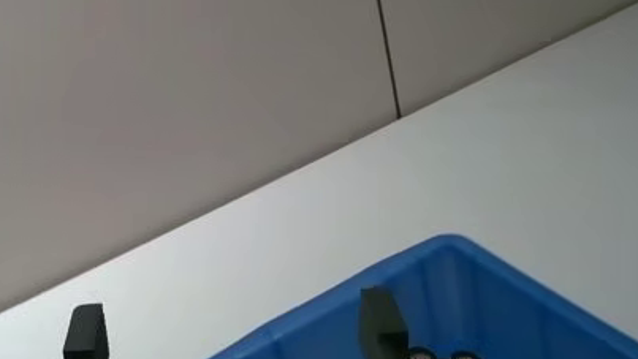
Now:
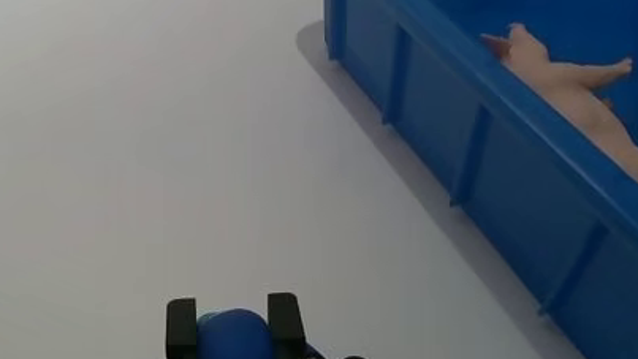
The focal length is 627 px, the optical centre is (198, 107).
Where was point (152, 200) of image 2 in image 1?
out of view
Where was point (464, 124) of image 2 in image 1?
out of view
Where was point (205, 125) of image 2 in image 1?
out of view
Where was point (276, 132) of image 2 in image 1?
out of view
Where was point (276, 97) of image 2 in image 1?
out of view
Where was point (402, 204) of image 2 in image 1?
out of view
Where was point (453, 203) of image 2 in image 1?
out of view
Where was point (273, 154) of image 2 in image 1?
out of view
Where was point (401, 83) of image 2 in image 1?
out of view
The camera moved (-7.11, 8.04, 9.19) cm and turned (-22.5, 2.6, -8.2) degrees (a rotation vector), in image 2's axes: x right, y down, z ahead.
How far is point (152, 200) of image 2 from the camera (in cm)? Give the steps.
Match in image 1: out of view, so can't triangulate
Estimated depth ≈ 24.8 cm
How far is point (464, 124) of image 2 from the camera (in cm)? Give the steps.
Match in image 1: out of view, so can't triangulate
Estimated depth ≈ 20.1 cm
